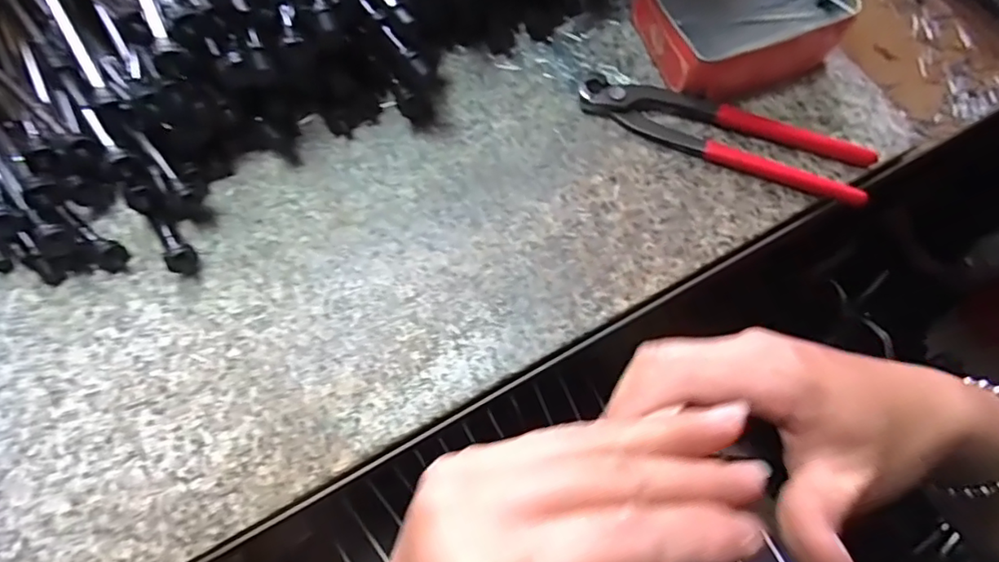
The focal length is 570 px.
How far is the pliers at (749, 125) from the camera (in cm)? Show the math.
Edges: (583, 83), (869, 166)
Actual size parallel to the image plane ≈ 19.9 cm
Size in the image = √((869 - 583)² + (166 - 83)²) = 298 px
Distance = focal length × actual size / size in the image = 570 × 19.9 / 298 = 38.1 cm
